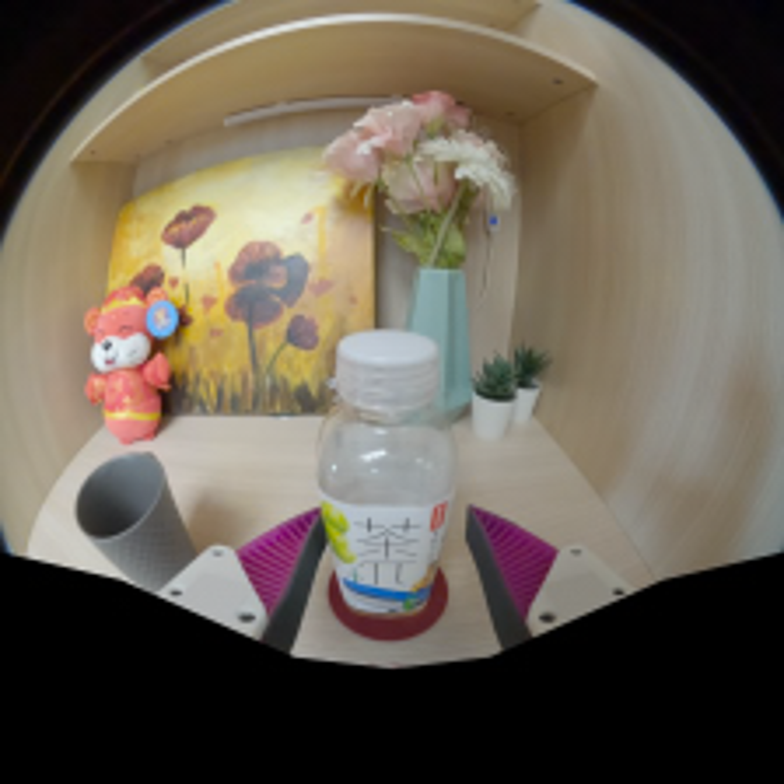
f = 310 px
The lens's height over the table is 0.219 meters.
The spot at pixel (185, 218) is 0.311 meters above the table.
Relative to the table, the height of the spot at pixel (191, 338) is 0.123 meters.
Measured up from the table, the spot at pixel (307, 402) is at 0.027 meters.
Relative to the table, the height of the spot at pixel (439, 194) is 0.293 meters.
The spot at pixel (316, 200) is 0.301 meters above the table.
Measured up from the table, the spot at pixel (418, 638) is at 0.000 meters.
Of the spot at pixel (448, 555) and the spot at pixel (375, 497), the spot at pixel (375, 497) is higher.
